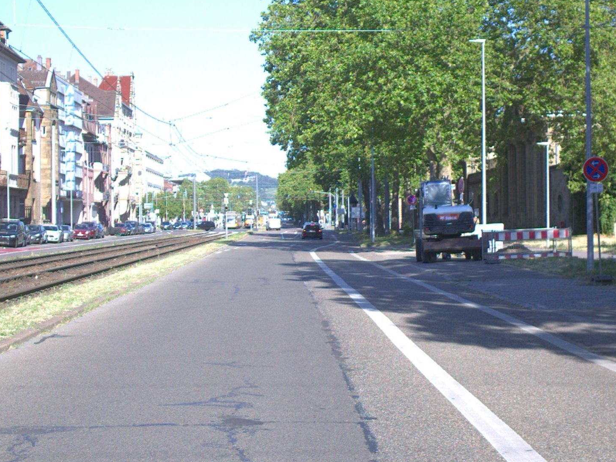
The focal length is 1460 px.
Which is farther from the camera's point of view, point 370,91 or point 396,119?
point 396,119

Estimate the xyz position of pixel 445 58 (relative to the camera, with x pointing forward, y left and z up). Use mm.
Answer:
(65591, -6188, 7721)

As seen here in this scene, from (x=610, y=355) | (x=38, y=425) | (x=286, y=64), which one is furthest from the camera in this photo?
(x=286, y=64)

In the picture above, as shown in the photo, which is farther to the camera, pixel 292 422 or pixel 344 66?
pixel 344 66

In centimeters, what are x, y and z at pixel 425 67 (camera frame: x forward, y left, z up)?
(6084, -491, 676)

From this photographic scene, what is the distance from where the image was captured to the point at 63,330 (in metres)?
19.4

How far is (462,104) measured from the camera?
202 feet

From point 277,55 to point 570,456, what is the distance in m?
59.8

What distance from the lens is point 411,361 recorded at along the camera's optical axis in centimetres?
1585

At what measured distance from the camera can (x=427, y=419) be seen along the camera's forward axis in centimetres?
1118

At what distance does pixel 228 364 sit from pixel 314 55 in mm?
52134

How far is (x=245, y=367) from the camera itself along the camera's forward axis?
15024mm

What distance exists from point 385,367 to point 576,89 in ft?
163

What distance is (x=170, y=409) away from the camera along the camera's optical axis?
38.0 feet

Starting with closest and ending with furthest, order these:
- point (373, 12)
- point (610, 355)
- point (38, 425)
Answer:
point (38, 425) < point (610, 355) < point (373, 12)

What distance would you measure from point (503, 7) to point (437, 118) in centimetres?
645

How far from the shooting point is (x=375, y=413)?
450 inches

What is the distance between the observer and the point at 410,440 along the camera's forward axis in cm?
1011

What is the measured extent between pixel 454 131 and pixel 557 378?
1956 inches

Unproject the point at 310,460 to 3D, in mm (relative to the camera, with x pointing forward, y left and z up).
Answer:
(9139, -17, -1432)

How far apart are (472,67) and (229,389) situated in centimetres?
4907

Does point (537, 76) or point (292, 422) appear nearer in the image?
point (292, 422)

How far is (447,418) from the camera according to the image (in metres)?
11.3
